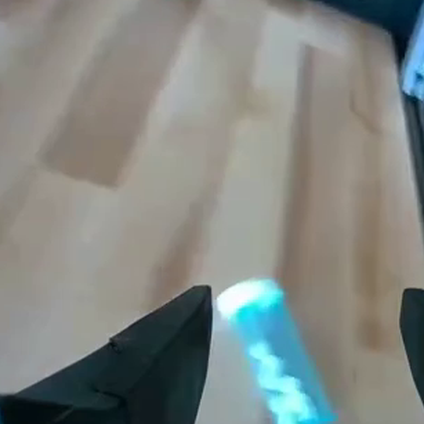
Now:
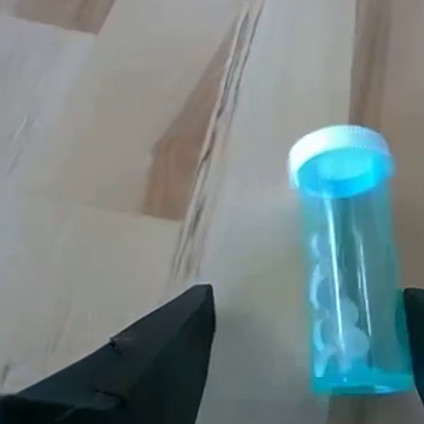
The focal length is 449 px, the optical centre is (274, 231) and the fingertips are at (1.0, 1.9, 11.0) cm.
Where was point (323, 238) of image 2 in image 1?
[260, 340]
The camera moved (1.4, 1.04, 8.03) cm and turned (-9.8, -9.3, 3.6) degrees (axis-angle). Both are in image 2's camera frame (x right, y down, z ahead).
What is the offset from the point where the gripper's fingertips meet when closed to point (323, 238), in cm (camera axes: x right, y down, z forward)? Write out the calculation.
In image 1: (260, 340)
Lens distortion: small
Without the rotation = (260, 340) rotated by (9.8, 9.3, -3.6) degrees = (337, 260)
Parallax in y = 260 - 238 = 22 px
Pixels from centre = 260 - 231 = 29 px
Depth = (focal length * move down - pixels from centre * move ahead) / parallax = (449 * 1.04 - 29 * 8.03) / 22 = (466.96 - 232.87) / 22 = 234.09 / 22 = 10.6 cm
Right of the camera = (x - centre x) * depth / focal length = (323 - 274) * 10.6 / 449 = 1.2 cm
Down from the camera = (y - centre y) * depth / focal length = (238 - 231) * 10.6 / 449 = 0.2 cm
From the fingertips = (right, down, depth) - fingertips = (1.2, 0.2, 10.6) - (1.0, 1.9, 11.0) = (0.2, -1.7, -0.4) cm
Between the fingers? maybe
